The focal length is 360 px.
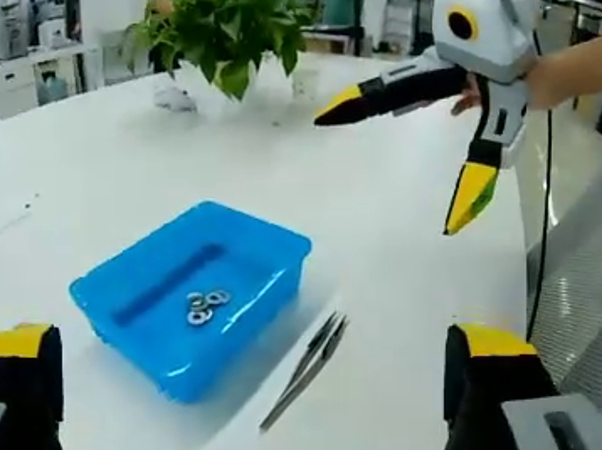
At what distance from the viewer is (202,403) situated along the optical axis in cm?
22.2

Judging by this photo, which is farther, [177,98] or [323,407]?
[177,98]

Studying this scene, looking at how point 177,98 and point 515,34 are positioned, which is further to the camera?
point 177,98

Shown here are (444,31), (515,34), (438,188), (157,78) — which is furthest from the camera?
(157,78)

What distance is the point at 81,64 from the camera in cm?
285.0

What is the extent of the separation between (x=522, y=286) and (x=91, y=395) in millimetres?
411

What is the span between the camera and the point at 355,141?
64.7cm

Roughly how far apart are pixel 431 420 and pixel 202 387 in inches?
6.46

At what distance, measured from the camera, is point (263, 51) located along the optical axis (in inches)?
24.61

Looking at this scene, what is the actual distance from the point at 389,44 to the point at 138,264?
663.5 centimetres

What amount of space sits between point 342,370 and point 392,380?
0.040m

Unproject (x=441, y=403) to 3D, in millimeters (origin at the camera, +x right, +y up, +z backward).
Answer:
(108, -136, -229)

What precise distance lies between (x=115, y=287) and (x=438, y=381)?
0.885ft

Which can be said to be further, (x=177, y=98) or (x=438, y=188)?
(x=177, y=98)

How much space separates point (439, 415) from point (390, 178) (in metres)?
0.373

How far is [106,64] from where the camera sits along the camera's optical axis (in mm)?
2178

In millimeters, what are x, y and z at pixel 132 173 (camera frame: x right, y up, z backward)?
(-256, 74, -495)

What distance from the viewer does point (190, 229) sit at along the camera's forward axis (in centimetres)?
33.4

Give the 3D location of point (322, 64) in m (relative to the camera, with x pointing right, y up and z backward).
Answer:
(0.103, 0.672, -1.396)

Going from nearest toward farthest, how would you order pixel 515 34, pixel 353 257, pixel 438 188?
pixel 515 34 < pixel 353 257 < pixel 438 188

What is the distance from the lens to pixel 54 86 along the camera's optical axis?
2863mm

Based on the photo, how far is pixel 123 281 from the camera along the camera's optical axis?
27.2cm

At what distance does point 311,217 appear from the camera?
42.9 cm
